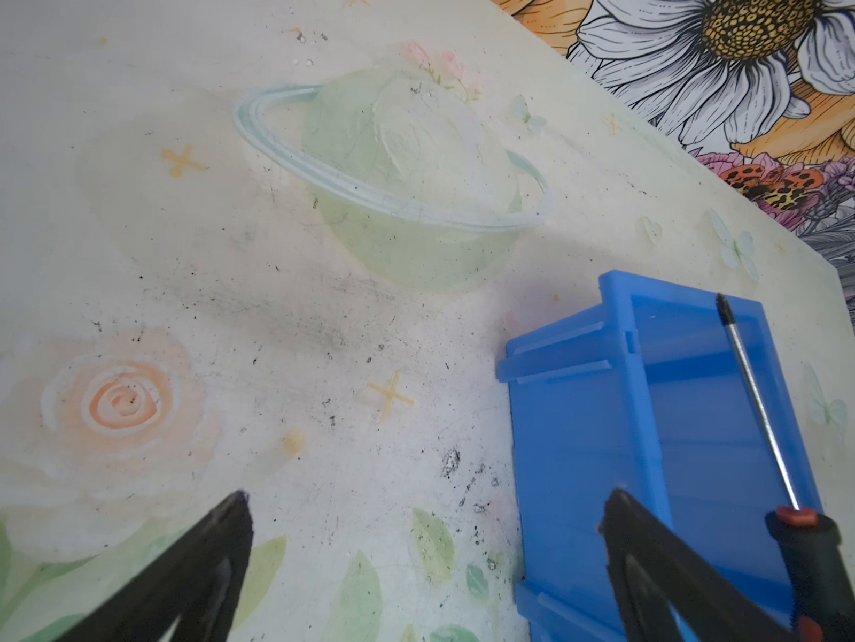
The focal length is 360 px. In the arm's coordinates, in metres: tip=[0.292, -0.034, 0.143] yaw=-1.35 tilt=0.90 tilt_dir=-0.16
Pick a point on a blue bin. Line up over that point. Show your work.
Blue bin: at (632, 413)
Spot straight below the gripper: (330, 482)
Error right in the image ≈ 0.120 m
Error up in the image ≈ 0.031 m
Image right, in the arm's axes = (cos(yaw), sin(yaw)) = (cos(-1.35), sin(-1.35)) = (0.219, -0.976)
Image up, in the arm's axes = (-sin(yaw), cos(yaw)) = (0.976, 0.219)
Move = error right × image right + error up × image up = 0.120 × (0.219, -0.976) + 0.031 × (0.976, 0.219) = (0.057, -0.110) m
Goal = tip + move = (0.292, -0.034) + (0.057, -0.110) = (0.349, -0.144) m
Length of the move = √(0.057² + (-0.110)²) = 0.124 m
Lined up already (within 0.02 m)? 0.124 ≥ 0.02, so no
